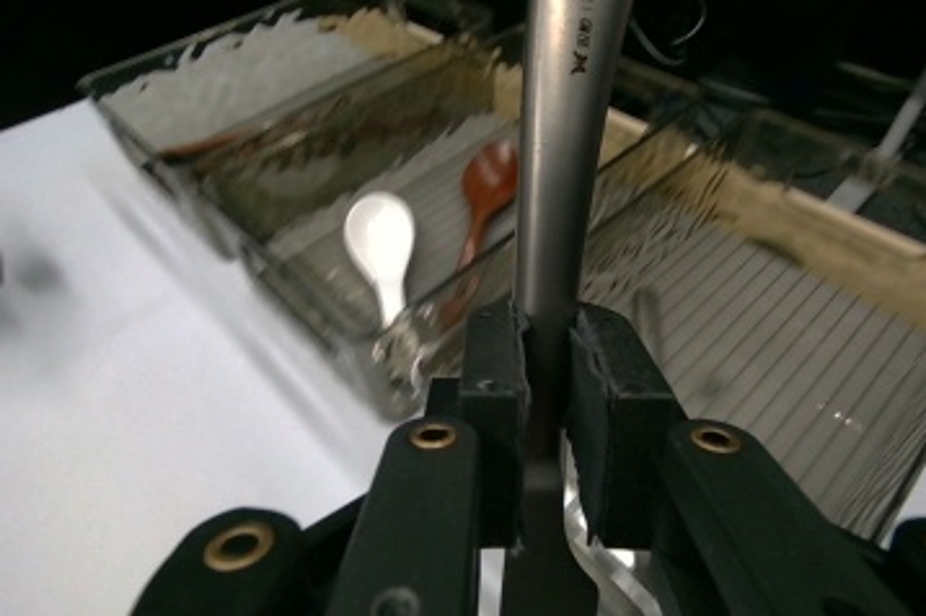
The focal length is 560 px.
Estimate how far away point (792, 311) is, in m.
0.322
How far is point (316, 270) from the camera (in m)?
0.361
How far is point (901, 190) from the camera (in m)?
0.289
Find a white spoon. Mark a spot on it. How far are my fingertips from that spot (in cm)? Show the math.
Where the fingertips would meet: pixel (530, 338), depth: about 11.2 cm
White spoon: pixel (378, 221), depth: about 36.0 cm
Forward = object depth - fingertip depth = 36.0 - 11.2 = 24.8 cm
Right of the fingertips: about -7.7 cm
Down from the fingertips: about -6.0 cm
Total distance = sqrt(forward^2 + right^2 + down^2) = sqrt(24.8^2 + (-7.7)^2 + (-6.0)^2) = 26.7 cm
